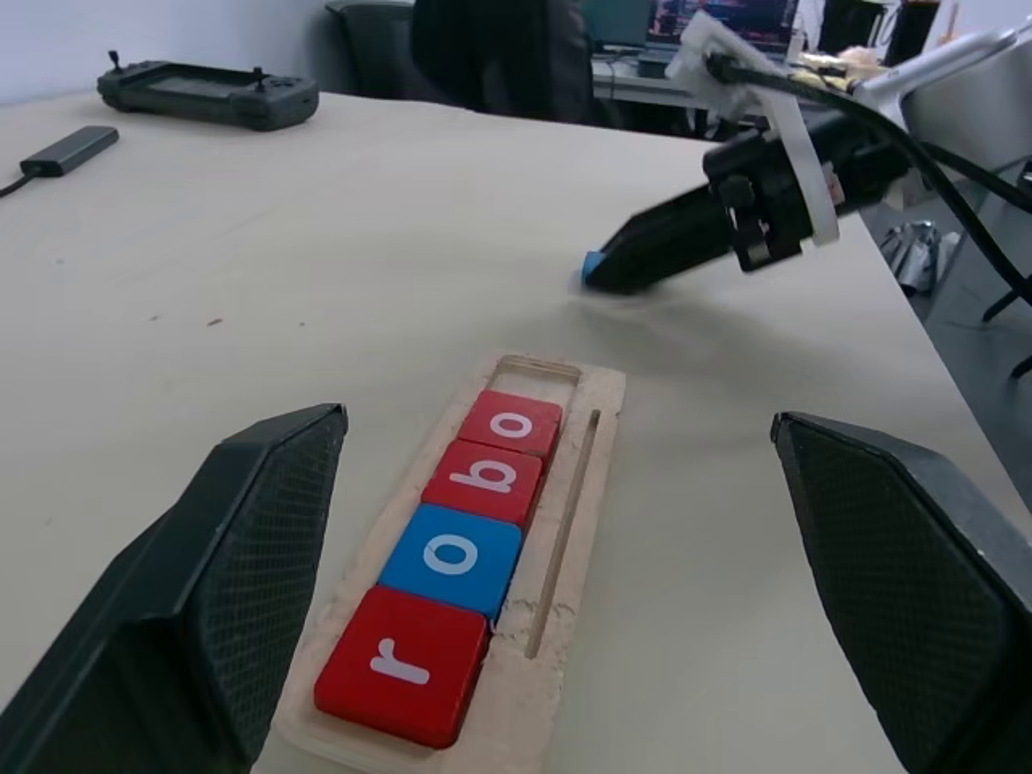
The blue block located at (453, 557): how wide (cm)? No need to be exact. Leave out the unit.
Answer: 3
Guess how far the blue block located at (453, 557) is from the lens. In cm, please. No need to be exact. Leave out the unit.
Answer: 17
